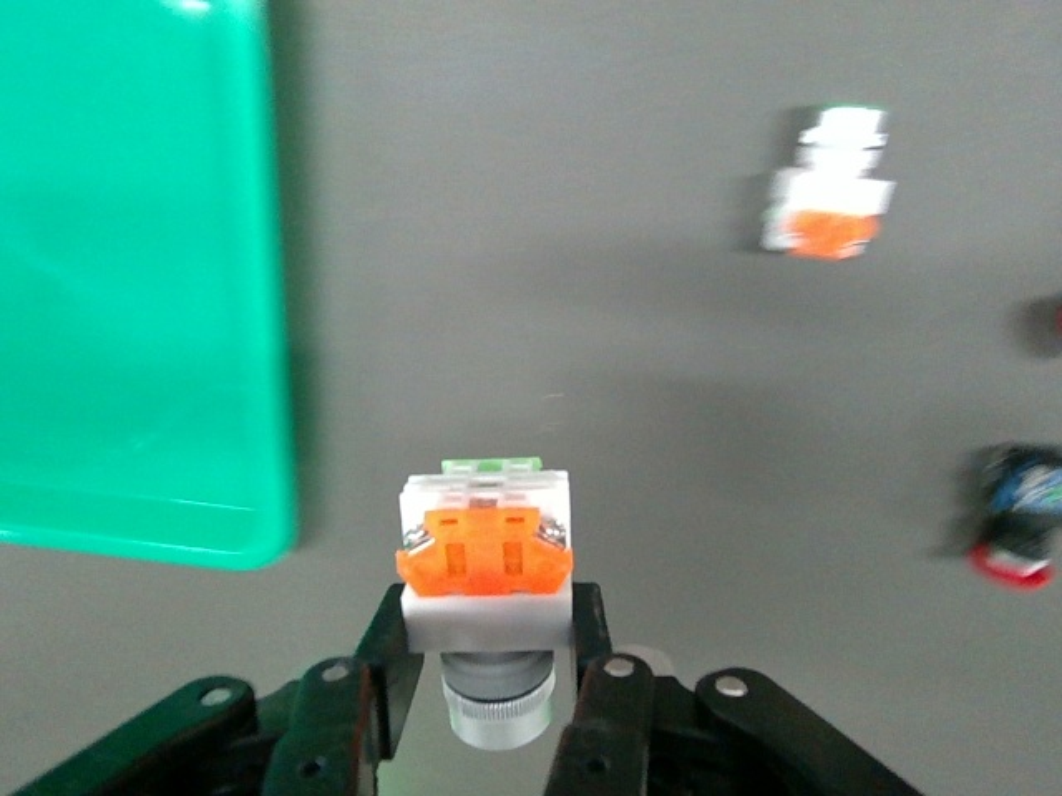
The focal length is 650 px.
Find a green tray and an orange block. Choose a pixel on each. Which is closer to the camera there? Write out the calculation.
Green tray: at (145, 446), depth ≈ 37.6 cm
Orange block: at (485, 551), depth ≈ 13.7 cm
Comparison: 13.7 < 37.6
Closer to the camera: orange block
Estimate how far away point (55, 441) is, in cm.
37.8
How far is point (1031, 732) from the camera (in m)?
0.450
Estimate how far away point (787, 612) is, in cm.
41.4
